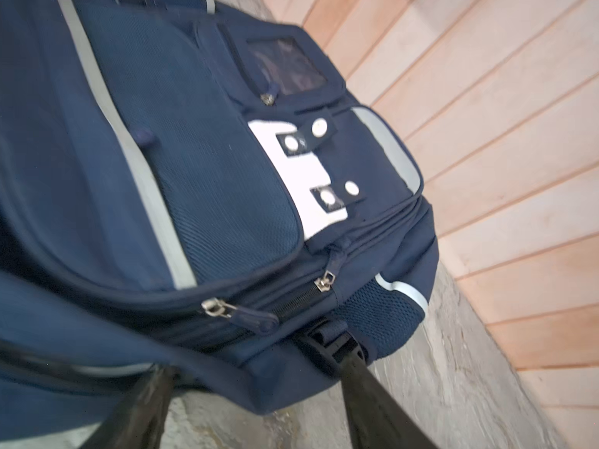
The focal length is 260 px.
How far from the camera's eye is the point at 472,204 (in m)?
0.42

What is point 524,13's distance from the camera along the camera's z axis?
13.32 inches

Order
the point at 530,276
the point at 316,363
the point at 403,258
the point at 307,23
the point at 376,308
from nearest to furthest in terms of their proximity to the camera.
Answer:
the point at 316,363, the point at 376,308, the point at 403,258, the point at 530,276, the point at 307,23

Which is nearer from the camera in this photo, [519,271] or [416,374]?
[416,374]

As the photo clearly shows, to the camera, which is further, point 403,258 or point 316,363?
point 403,258

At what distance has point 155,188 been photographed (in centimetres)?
11.7

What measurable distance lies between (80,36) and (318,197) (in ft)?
0.60

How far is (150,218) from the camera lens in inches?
4.26

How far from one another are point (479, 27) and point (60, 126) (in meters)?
0.46

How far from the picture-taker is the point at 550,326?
0.41 m

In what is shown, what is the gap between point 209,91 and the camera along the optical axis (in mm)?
177

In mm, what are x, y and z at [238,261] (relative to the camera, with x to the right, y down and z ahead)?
(-32, 18, 130)

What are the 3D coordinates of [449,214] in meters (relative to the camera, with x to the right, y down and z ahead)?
(0.219, -0.014, 0.435)

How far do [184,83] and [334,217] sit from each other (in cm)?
14.2

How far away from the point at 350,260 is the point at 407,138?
0.30 metres

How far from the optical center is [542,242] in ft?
1.26

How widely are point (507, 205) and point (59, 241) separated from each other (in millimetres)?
474

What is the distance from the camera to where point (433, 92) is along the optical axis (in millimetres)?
404

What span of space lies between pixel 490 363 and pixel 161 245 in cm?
43.0

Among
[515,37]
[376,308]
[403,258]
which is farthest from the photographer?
[515,37]

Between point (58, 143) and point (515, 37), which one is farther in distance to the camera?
point (515, 37)

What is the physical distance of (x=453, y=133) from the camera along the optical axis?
404mm

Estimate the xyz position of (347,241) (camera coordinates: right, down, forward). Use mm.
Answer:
(33, 12, 204)
